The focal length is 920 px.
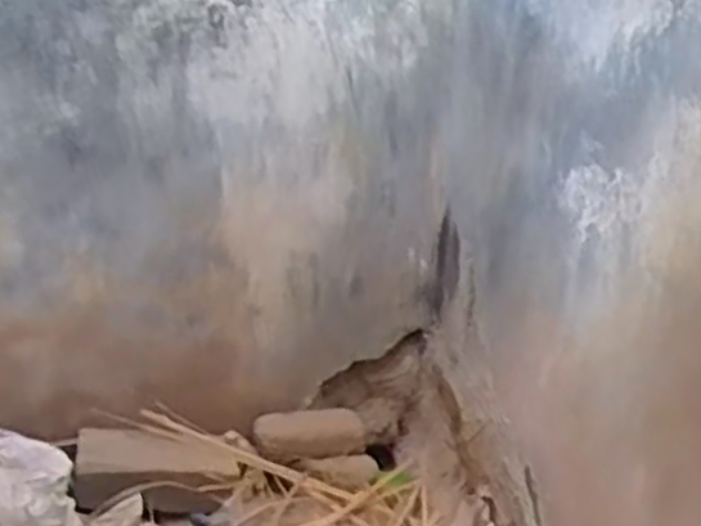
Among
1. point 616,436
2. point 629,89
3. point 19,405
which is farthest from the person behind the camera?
point 19,405

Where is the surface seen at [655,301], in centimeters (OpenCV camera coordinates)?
(39.0, 4.9, 118.3)

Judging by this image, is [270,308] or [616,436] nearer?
[616,436]

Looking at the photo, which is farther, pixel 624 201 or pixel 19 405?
pixel 19 405

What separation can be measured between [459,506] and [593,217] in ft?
2.141

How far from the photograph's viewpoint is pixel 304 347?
1.734 meters

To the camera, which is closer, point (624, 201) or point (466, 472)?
point (624, 201)

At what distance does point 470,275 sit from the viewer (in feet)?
5.520

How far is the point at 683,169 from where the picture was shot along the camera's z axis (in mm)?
1098

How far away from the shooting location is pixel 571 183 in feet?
4.383

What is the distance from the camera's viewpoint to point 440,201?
5.598 feet

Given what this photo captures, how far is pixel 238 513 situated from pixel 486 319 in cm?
55.6

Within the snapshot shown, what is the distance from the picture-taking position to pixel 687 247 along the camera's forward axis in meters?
1.098

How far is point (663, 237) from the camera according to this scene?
1143 millimetres

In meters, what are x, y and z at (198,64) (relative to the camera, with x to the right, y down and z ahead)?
(-0.256, -0.334, 1.547)

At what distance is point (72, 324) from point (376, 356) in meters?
0.574

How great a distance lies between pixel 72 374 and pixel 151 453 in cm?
19.8

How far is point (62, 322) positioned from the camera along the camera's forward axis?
155.5 cm

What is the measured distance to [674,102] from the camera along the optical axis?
1098 millimetres

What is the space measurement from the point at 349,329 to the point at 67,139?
0.647 metres

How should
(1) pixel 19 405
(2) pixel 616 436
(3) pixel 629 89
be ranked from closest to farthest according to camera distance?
(3) pixel 629 89, (2) pixel 616 436, (1) pixel 19 405

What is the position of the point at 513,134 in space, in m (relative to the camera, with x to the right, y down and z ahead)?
(0.264, -0.208, 1.492)

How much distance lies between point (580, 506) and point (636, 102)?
0.608 m
